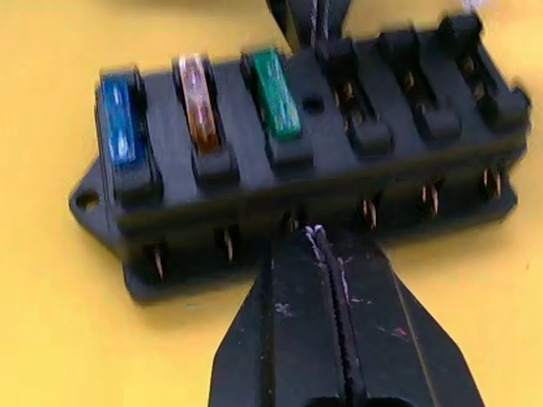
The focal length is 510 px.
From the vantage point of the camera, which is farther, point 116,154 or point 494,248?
point 494,248

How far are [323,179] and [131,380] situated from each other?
59mm

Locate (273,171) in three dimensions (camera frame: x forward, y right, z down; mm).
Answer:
(105, 0, -6)

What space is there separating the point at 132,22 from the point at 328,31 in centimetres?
6.2

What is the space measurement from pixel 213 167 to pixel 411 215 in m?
0.049

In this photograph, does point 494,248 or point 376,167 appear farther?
point 494,248

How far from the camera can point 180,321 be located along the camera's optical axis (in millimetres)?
116

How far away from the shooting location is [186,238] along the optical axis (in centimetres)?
10.9

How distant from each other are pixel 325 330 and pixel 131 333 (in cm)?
6.3

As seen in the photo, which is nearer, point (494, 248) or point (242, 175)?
point (242, 175)

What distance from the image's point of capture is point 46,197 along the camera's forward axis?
126mm

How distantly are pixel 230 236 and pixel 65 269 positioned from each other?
40 millimetres

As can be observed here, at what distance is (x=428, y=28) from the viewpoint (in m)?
0.123

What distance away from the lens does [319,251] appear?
8.7cm

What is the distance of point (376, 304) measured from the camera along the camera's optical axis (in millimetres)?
70

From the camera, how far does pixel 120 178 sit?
0.099 m

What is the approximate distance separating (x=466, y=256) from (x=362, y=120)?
0.043 meters

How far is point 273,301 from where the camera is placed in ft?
0.227

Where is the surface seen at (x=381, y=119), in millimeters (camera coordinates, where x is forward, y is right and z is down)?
(107, 23, -17)

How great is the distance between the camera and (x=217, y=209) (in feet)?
0.344

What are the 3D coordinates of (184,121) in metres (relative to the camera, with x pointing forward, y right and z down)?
(0.111, -0.019, -0.017)
